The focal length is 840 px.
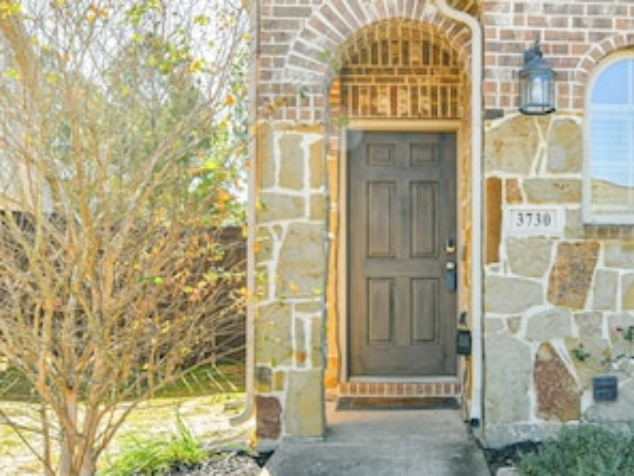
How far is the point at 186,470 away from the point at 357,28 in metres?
3.19

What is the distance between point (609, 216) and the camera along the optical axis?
5509 millimetres

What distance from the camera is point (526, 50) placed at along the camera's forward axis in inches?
217

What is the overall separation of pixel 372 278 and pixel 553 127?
101 inches

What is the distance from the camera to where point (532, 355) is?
5426mm

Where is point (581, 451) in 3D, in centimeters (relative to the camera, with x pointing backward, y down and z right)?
(-365, 97, 120)

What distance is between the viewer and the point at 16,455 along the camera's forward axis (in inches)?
240

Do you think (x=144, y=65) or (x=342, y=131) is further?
(x=342, y=131)

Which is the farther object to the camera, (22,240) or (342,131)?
(342,131)

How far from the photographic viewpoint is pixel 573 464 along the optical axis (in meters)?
3.58

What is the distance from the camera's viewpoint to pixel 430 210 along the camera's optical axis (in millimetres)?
7472

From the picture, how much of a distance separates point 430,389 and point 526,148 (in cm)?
259

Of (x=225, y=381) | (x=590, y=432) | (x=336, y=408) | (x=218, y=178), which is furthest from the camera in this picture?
(x=225, y=381)

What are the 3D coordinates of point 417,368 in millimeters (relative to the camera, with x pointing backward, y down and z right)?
(-7442, 1171, 905)

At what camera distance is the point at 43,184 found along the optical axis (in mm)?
4199

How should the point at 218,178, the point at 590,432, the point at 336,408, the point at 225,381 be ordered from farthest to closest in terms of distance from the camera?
1. the point at 225,381
2. the point at 336,408
3. the point at 218,178
4. the point at 590,432

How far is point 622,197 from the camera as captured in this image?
553 cm

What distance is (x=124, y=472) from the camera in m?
4.98

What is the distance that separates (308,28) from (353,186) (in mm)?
1868

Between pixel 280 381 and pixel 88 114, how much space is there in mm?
2459

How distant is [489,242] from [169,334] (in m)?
2.17

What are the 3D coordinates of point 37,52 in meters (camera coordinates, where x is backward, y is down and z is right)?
(-4.23, -0.87, -1.30)

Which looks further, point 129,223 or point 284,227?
point 284,227
